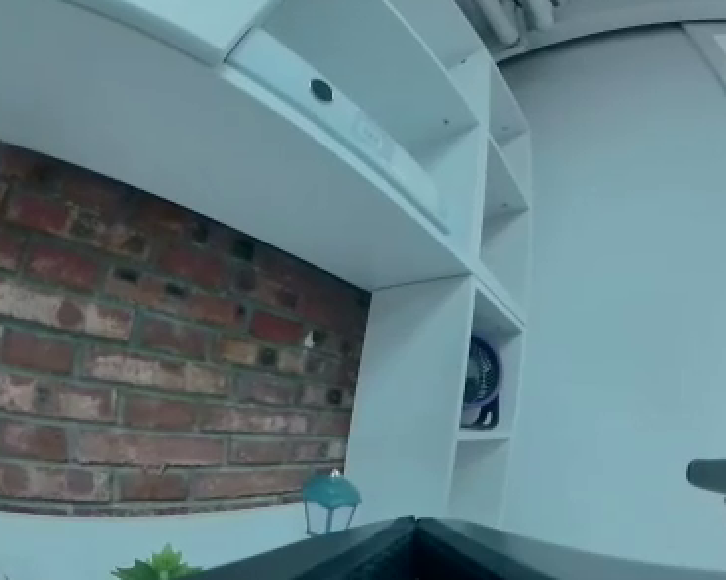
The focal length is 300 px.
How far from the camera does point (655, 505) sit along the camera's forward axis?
0.346m

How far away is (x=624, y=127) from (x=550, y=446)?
1.055 m

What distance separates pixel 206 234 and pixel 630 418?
0.939m

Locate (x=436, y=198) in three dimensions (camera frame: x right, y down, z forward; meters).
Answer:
(0.093, -0.123, 0.394)

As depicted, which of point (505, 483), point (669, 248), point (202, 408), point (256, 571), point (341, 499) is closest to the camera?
point (256, 571)

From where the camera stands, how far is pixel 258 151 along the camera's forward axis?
301 millimetres

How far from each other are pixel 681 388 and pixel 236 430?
939 mm

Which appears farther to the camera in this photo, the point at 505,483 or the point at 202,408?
the point at 505,483

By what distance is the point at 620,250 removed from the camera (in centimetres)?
63.6

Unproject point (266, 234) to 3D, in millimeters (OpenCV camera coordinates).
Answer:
(-151, -89, 477)

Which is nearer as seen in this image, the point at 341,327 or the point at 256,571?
the point at 256,571

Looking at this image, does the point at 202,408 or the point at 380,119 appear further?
the point at 380,119

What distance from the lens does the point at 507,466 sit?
513mm

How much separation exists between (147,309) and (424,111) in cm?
58.8

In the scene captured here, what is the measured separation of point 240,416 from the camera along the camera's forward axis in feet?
1.603

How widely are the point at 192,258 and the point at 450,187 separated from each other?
456 millimetres

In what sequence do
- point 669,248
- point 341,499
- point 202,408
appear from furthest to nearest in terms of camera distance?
point 669,248 > point 202,408 > point 341,499

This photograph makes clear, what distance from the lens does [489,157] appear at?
61.5cm

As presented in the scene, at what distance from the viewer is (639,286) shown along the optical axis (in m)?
0.571

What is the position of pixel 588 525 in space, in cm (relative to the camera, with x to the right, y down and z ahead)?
(50.7, 51.5, 41.9)

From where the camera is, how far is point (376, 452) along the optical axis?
1.524ft

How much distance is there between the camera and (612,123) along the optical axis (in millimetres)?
795

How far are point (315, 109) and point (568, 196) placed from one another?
84.9cm
